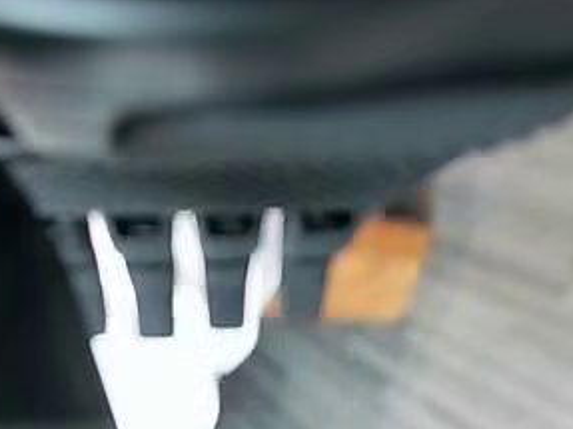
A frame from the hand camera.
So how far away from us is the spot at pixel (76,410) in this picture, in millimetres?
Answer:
75 mm or so.
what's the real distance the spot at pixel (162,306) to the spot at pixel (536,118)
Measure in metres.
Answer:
Approximately 0.115 m.
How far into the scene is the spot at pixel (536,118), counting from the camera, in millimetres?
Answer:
Somewhere near 66 mm.
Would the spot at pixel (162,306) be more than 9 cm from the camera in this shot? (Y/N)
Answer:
Y.
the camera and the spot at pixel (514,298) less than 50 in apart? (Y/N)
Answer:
Y.
